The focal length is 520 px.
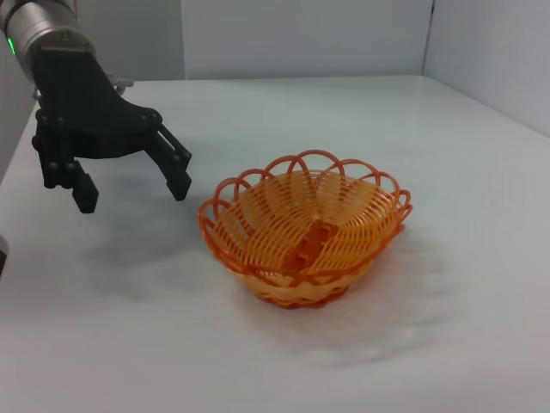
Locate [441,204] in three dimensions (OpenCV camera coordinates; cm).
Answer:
(14.2, -0.3, 46.0)

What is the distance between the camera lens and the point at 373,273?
1.186 feet

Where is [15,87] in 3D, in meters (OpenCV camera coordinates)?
(-0.523, -0.237, 1.036)

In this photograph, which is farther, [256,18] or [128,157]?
[256,18]

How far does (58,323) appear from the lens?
30.4 cm

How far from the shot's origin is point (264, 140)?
586mm

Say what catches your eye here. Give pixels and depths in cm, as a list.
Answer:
- orange basket [307,225]: 37.8 cm

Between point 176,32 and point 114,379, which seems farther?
point 176,32

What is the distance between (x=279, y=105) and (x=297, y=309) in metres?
0.441

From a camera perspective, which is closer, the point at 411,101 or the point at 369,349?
the point at 369,349

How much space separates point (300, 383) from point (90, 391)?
0.105 m

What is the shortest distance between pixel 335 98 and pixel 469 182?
0.994ft

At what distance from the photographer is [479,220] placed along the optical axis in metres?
0.436

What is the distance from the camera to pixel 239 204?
0.373 meters

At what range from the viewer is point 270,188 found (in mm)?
397

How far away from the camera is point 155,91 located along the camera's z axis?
0.748 m

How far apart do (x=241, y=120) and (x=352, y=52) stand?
316 millimetres

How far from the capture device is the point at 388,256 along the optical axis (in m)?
0.381
